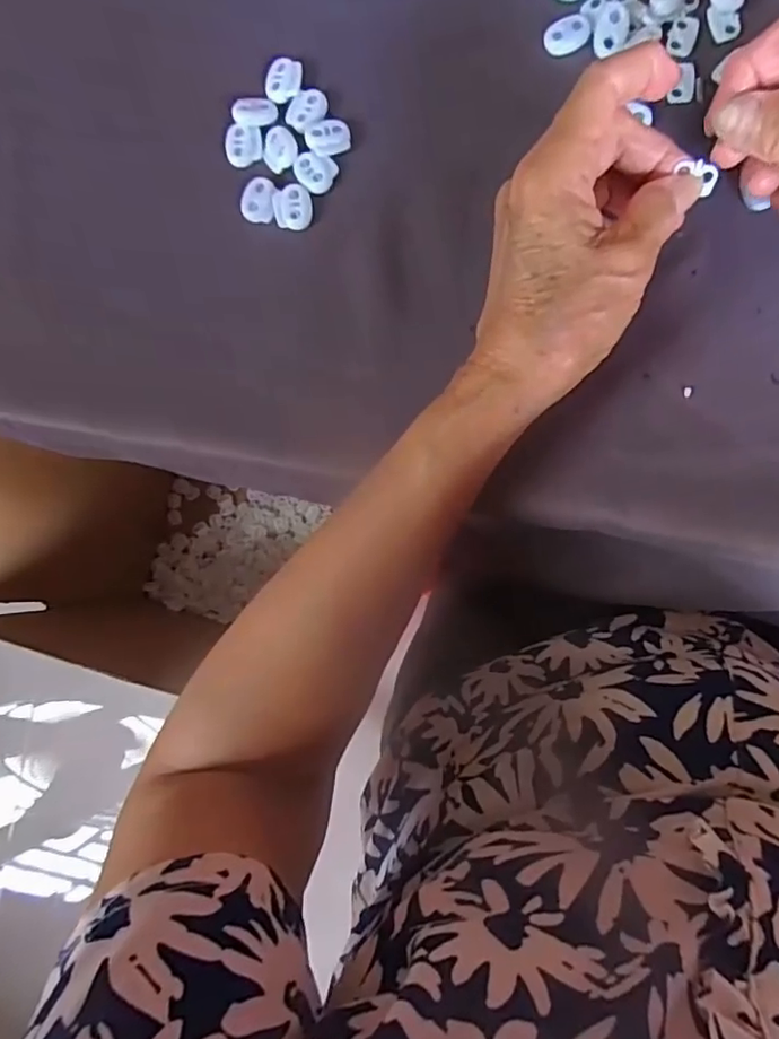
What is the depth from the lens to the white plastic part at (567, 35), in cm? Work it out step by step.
Edge pixels: (543, 45), (591, 25)
Actual size parallel to the image plane ≈ 2.5 cm
Apparent size = √((591 − 543)² + (45 − 25)²) = 52 px
Focal length ≈ 630 px
Distance = focal length × actual size / apparent size = 630 × 2.5 / 52 = 30.3 cm
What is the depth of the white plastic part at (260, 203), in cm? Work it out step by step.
Edge pixels: (258, 176), (258, 224)
Actual size parallel to the image plane ≈ 2.4 cm
Apparent size = 224 − 176 = 48 px
Distance = focal length × actual size / apparent size = 630 × 2.4 / 48 = 31.5 cm
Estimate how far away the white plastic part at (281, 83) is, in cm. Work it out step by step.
Edge pixels: (283, 57), (283, 104)
Actual size parallel to the image plane ≈ 2.4 cm
Apparent size = 104 − 57 = 47 px
Distance = focal length × actual size / apparent size = 630 × 2.4 / 47 = 32.2 cm
